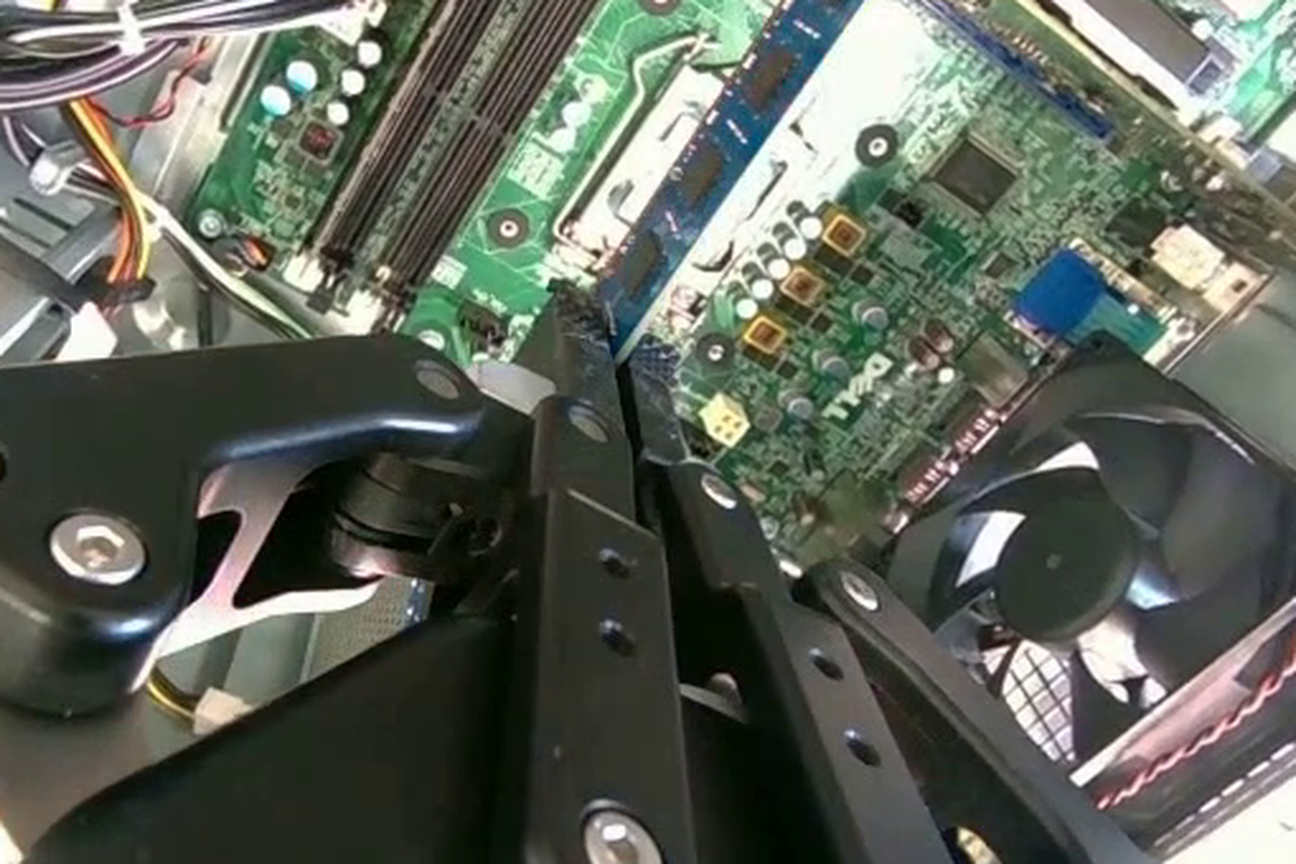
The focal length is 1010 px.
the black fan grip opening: 6.2cm
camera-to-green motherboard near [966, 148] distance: 28.0cm
